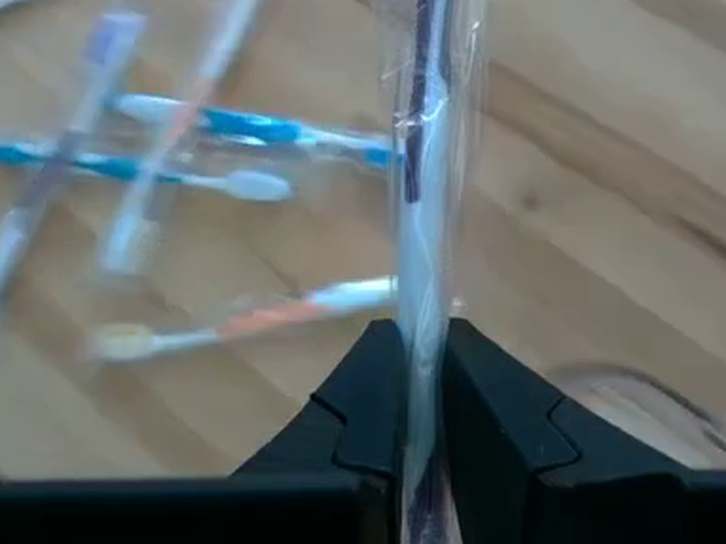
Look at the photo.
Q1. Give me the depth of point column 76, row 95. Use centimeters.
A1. The camera is 33.9 centimeters from point column 76, row 95.

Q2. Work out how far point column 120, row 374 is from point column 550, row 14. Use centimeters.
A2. Roughly 28.0 centimeters.

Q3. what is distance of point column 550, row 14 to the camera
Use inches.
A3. The depth is 11.0 inches.

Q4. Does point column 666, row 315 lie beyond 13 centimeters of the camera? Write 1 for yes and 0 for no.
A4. 1

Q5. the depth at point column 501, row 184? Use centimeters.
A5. Maybe 28.3 centimeters.

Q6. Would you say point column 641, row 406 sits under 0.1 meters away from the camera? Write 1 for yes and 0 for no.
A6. 0

